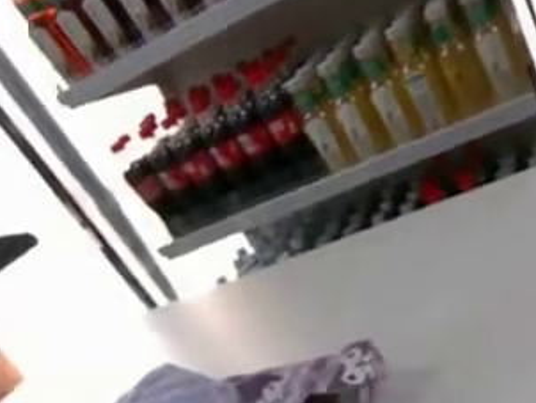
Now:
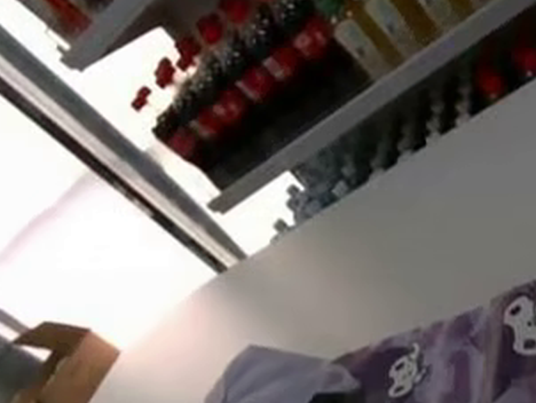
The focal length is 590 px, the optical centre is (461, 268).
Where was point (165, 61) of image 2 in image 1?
[151, 116]
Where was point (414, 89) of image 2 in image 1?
[367, 186]
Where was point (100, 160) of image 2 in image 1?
[65, 188]
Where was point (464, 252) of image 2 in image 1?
[340, 317]
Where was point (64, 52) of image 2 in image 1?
[61, 91]
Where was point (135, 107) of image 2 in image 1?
[113, 150]
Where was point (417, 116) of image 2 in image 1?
[367, 209]
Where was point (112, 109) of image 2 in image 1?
[90, 147]
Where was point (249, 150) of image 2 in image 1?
[209, 207]
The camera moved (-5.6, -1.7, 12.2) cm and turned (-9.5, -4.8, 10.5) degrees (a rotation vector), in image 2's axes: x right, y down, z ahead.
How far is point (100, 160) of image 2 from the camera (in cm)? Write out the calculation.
In image 1: (65, 188)
Lens distortion: small
With the camera's turn undone = (65, 188) rotated by (9.5, 4.8, -10.5) degrees = (108, 161)
Parallax in x = 108 - 100 = 8 px, too small to triangulate
Depth ≈ 107.2 cm
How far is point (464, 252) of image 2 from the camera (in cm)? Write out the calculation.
In image 1: (340, 317)
Lens distortion: small
With the camera's turn undone = (340, 317) rotated by (9.5, 4.8, -10.5) degrees = (393, 236)
Parallax in x = 393 - 464 = -71 px
Pixels from centre = 393 - 461 = -68 px
Depth = (focal length * move right - pixels from centre * move ahead) / parallax = (590 * (-5.6) - (-68) * 12.2) / (-71) = (-3304 - (-829.6)) / (-71) = -2474.4 / (-71) = 34.9 cm
